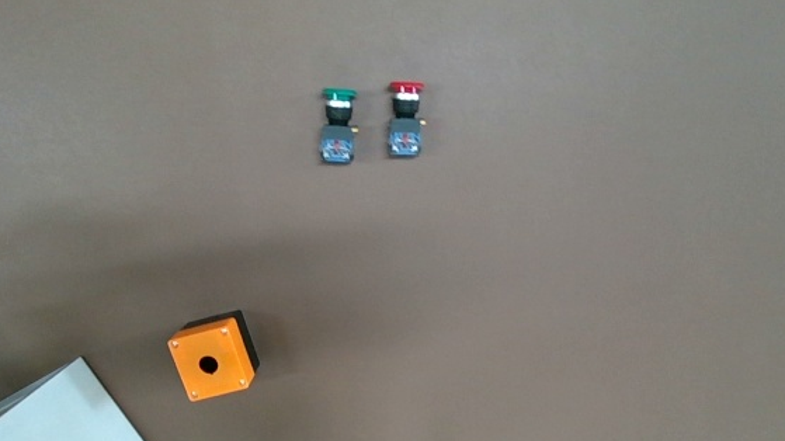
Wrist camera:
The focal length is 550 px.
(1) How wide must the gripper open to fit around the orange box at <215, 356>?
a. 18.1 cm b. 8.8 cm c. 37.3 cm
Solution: b
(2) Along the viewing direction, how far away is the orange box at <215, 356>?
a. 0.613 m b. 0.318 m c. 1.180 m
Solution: a
